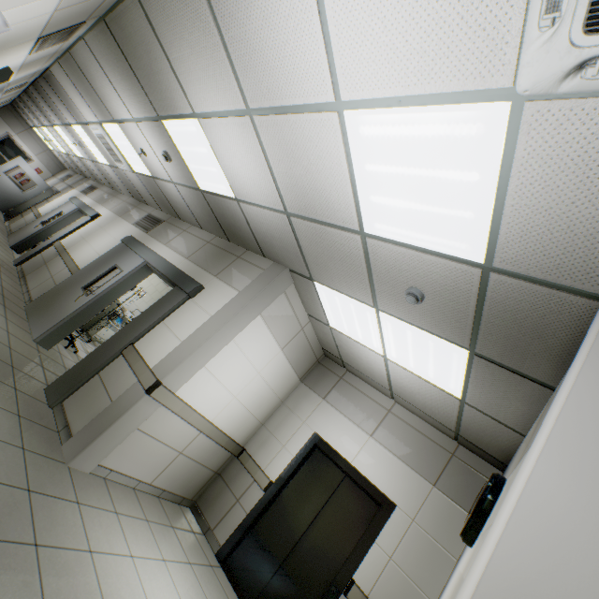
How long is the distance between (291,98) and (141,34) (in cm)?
198

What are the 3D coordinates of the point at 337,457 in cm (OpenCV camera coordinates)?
(57, 237, 450)

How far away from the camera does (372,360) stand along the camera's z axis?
4324 mm

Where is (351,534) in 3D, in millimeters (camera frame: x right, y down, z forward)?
(686, 3107, 3953)

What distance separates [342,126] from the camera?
79.4 inches

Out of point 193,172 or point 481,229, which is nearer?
point 481,229

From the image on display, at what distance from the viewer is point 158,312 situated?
431 centimetres

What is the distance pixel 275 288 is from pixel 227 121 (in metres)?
2.08

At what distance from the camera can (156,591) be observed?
2703 mm

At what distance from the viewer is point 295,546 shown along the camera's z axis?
4.05m

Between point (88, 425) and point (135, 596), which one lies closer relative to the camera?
point (135, 596)

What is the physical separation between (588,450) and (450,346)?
183 cm

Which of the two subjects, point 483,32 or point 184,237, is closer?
point 483,32

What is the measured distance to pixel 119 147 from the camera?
6.00 m

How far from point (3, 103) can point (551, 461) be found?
16757 mm

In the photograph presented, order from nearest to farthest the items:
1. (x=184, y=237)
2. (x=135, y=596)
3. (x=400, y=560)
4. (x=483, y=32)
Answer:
1. (x=483, y=32)
2. (x=135, y=596)
3. (x=400, y=560)
4. (x=184, y=237)

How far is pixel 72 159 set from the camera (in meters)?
11.6

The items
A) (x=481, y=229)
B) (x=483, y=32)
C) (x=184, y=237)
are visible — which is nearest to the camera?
(x=483, y=32)

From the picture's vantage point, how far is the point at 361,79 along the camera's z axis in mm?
1694

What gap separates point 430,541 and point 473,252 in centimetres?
364

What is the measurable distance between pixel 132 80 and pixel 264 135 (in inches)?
93.6

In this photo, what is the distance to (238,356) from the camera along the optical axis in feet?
13.8

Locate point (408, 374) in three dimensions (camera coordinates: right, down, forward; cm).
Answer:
(139, 96, 383)
